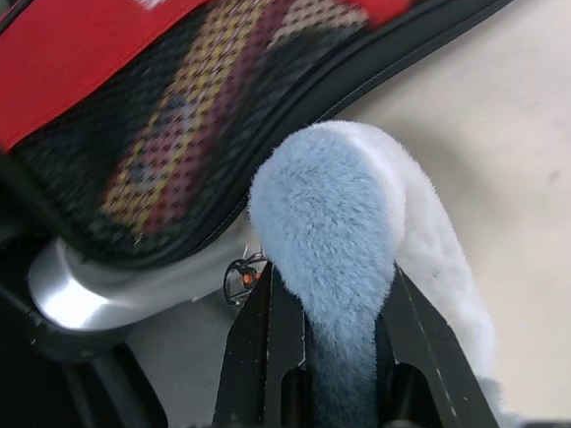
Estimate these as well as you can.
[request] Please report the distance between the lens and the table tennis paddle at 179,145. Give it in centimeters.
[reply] About 13.0 cm.
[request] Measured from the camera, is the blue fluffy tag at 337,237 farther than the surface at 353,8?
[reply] No
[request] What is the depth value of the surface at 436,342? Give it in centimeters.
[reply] About 6.5 cm.
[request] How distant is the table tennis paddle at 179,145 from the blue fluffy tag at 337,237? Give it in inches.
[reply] About 3.1 in apart.
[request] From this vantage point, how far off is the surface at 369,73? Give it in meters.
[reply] Maybe 0.126 m.
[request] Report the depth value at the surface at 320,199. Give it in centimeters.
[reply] That's 7.4 cm.
